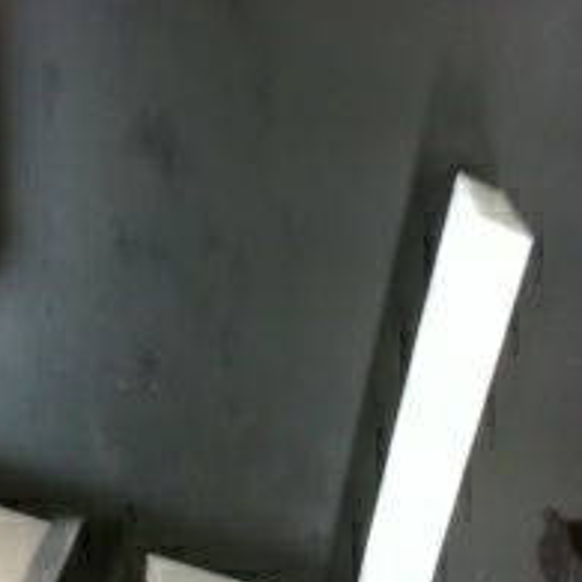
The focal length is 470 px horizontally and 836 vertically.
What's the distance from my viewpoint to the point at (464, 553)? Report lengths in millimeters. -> Roughly 253 mm from the viewpoint.
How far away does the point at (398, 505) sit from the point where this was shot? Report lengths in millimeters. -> Approximately 229 mm.
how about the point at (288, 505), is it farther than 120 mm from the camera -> Yep
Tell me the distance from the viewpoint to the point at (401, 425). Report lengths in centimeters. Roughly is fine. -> I'd estimate 23 cm.
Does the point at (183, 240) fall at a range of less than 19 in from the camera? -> Yep
